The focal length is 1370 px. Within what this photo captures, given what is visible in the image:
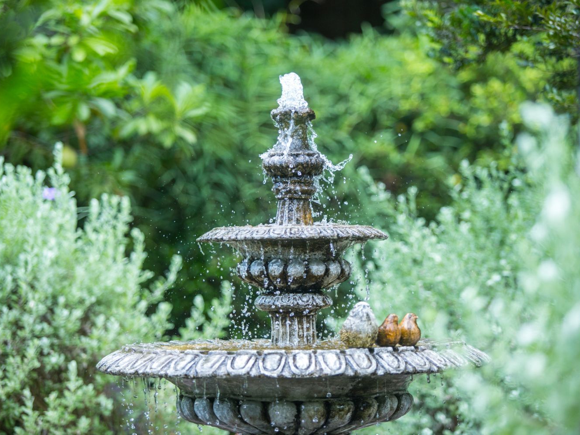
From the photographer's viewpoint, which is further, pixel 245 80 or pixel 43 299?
pixel 245 80

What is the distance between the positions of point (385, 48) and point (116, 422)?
5.87m

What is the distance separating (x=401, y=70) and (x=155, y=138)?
255 cm

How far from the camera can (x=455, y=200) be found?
938cm

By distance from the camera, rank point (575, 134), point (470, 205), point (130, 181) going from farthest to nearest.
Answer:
point (130, 181) > point (470, 205) > point (575, 134)

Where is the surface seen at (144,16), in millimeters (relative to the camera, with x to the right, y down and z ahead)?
(-1035, -1429, 9773)

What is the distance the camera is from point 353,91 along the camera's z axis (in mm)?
11629

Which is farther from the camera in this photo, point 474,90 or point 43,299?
point 474,90

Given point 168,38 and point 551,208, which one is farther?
point 168,38

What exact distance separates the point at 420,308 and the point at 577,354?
17.1 feet

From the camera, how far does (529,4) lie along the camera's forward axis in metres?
6.33

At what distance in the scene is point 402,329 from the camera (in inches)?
191

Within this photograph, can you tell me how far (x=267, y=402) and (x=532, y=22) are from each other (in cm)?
240

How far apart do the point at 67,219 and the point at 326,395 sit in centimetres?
301

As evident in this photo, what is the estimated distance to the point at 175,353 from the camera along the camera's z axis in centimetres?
451

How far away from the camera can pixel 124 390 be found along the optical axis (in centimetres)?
706

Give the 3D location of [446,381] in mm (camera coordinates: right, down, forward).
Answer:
(820, 860, 7174)

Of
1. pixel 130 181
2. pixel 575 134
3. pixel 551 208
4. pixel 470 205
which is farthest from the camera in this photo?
pixel 130 181

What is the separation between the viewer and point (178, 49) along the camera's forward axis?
429 inches

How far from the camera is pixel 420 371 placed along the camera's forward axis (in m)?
4.34

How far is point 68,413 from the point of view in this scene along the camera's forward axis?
22.0 ft

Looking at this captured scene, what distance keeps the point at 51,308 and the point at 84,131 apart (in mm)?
2719

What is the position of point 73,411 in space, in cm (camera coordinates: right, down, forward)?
(-115, 103, 731)
